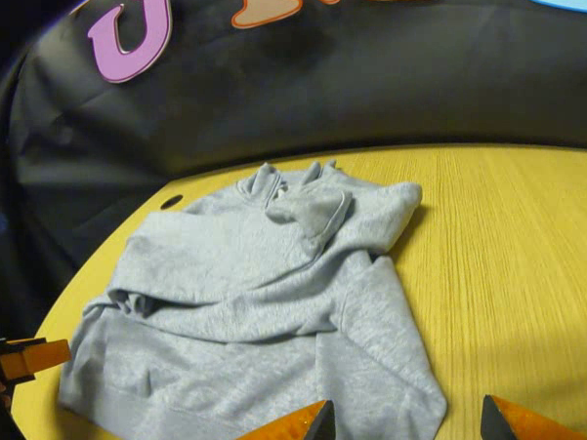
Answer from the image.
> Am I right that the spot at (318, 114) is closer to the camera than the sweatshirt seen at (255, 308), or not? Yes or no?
no
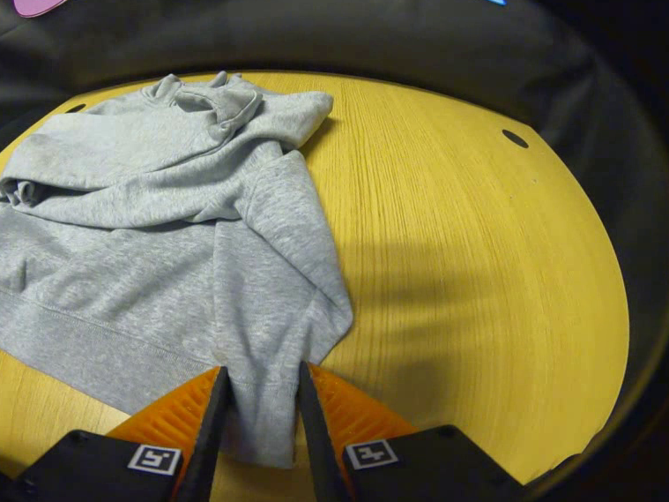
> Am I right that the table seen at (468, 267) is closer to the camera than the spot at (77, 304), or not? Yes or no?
no
